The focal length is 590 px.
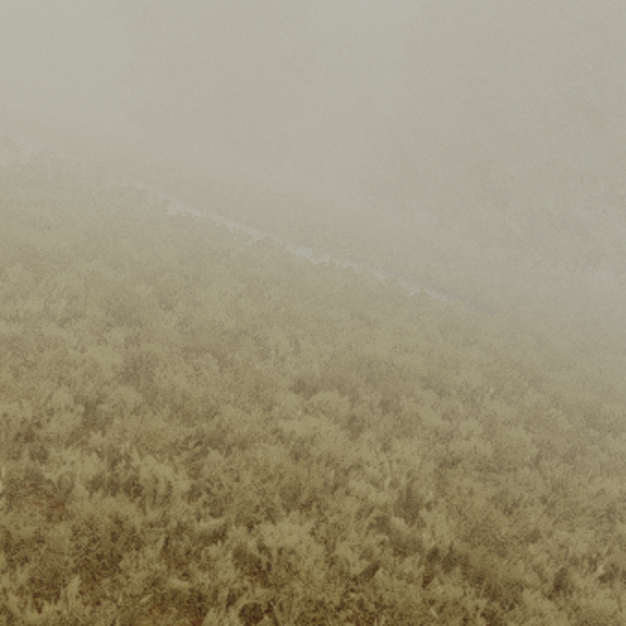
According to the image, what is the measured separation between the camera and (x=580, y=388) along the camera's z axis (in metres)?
12.4

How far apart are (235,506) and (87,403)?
2.34 m

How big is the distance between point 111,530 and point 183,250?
10870 mm

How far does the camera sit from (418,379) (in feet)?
34.6

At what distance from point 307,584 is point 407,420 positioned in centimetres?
414

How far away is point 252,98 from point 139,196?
81.3 feet

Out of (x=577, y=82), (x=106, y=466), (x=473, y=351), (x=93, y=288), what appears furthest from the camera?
(x=577, y=82)

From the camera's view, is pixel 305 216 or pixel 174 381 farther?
pixel 305 216

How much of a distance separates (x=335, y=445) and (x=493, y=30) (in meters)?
31.4

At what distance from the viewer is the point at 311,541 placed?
15.0 ft

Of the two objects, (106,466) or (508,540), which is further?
(508,540)

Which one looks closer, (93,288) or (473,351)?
(93,288)

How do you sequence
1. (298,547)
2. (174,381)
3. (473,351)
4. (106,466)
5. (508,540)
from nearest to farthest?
(298,547)
(106,466)
(508,540)
(174,381)
(473,351)

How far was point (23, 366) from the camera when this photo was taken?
6.90 meters

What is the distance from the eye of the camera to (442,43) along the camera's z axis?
3473 centimetres

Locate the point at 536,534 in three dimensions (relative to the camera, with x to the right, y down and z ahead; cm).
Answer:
(249, 246, 634)
